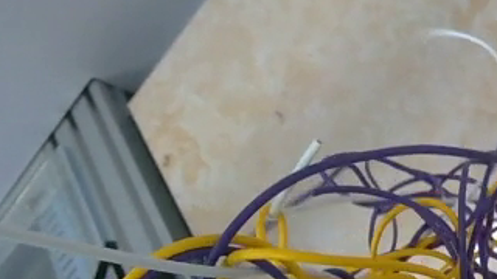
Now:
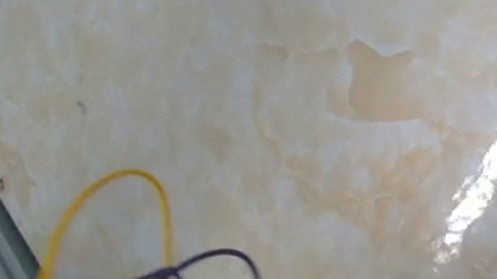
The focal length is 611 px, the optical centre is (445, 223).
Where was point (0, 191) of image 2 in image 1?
[163, 166]
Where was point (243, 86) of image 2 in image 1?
[451, 133]
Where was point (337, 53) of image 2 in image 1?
out of view
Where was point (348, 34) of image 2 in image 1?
out of view
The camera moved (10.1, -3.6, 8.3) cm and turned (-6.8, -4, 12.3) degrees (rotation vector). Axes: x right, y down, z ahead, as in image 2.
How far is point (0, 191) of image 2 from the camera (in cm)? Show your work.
Same point in image 1: (163, 166)
Lens distortion: too large to triangulate
Depth by eye ≈ 41.1 cm
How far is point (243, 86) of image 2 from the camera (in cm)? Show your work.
Same point in image 1: (451, 133)
Lens distortion: small
Corrected for the turn = (451, 133) rotated by (6.8, 4, -12.3) degrees = (466, 54)
Disparity in x = 466 − 243 = 223 px
Pixels from centre = 466 − 445 = 21 px
Depth = (focal length × move right − pixels from centre × move ahead) ÷ disparity = (611 × 10.1 − 21 × 8.3) ÷ 223 = (6171.1 − 174.3) ÷ 223 = 5996.8 ÷ 223 = 26.9 cm
